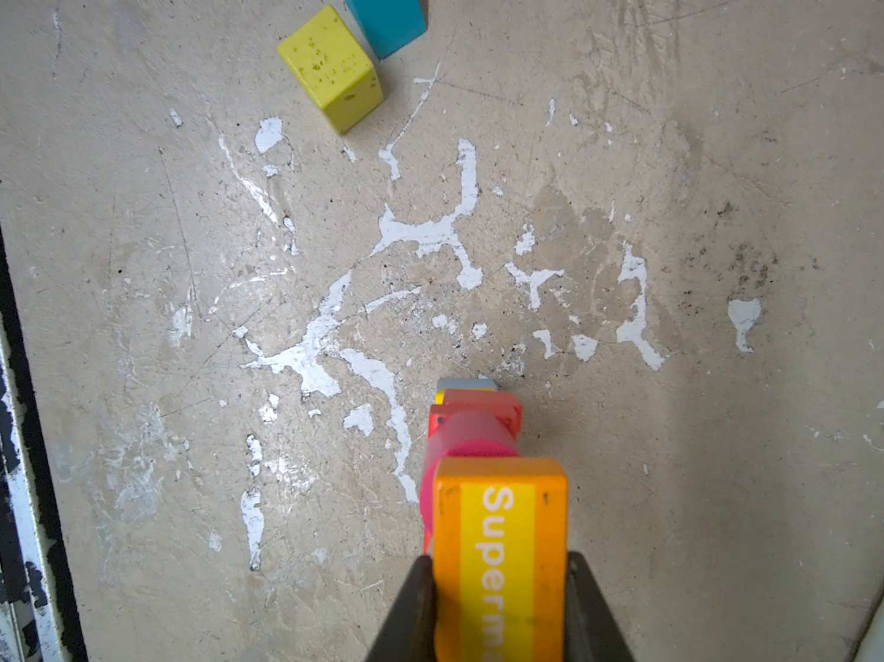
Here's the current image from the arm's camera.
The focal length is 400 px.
the yellow cube at (324,55) offset left or right ... 3in left
the yellow cube at (324,55) depth from viewpoint ... 7in
the orange-and-yellow lettered wood block at (498,499) fingertip range ... 1in
